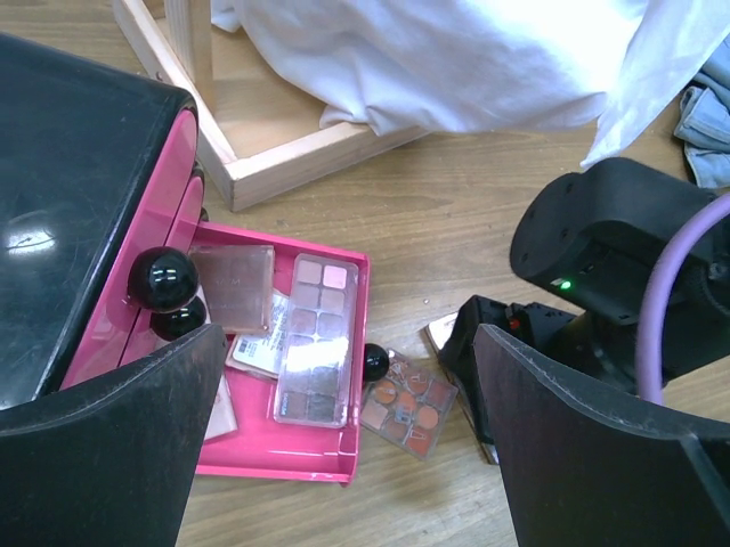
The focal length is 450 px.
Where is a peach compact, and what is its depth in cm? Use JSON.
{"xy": [234, 286], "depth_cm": 33.2}
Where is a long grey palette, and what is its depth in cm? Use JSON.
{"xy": [314, 343], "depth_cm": 33.9}
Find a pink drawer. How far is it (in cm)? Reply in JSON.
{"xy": [332, 457], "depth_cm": 33.0}
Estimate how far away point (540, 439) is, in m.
0.096
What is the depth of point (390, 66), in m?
0.341
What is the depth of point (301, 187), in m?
0.418
